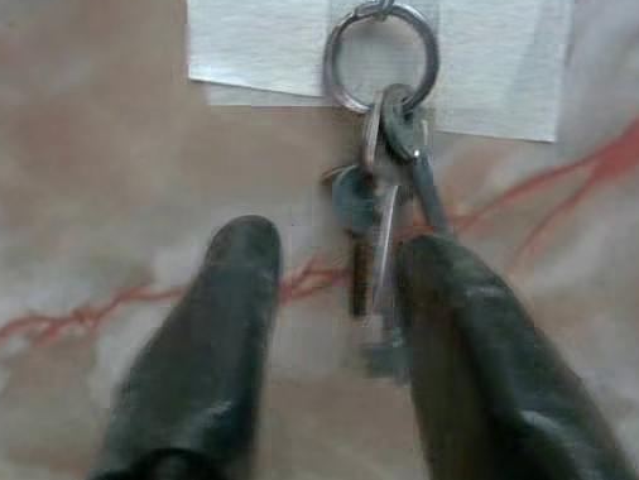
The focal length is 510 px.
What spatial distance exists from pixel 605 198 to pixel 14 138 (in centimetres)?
15.9

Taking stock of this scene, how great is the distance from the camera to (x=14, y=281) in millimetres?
137

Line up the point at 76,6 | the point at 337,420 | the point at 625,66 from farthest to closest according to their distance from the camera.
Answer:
the point at 337,420
the point at 625,66
the point at 76,6

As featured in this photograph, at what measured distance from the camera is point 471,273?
0.265 ft

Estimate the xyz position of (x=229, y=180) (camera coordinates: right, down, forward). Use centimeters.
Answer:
(-2.4, -1.6, 13.0)

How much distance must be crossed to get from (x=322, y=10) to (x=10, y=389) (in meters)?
0.148

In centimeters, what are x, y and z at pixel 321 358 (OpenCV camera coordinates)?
(0.0, 3.8, 16.4)

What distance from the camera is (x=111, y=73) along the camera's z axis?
114 mm

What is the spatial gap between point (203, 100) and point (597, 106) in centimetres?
10.0

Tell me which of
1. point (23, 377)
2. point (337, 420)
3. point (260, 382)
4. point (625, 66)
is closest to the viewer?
point (260, 382)

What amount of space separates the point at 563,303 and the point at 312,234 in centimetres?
8.6

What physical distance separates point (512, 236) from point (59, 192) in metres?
0.125

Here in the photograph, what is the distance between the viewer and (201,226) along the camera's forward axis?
13.5 centimetres

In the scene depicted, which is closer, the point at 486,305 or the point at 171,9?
the point at 486,305

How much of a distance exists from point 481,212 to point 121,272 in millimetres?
102

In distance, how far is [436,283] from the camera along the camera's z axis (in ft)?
0.269

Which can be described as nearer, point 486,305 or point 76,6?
point 486,305

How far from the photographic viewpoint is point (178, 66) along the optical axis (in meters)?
0.115

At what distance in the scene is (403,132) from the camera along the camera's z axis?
0.407ft

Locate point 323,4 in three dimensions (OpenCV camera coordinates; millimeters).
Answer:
(1, -53, 111)

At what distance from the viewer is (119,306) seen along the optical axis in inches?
5.73

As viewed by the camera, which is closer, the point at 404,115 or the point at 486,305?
the point at 486,305

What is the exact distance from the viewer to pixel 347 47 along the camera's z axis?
0.380 ft
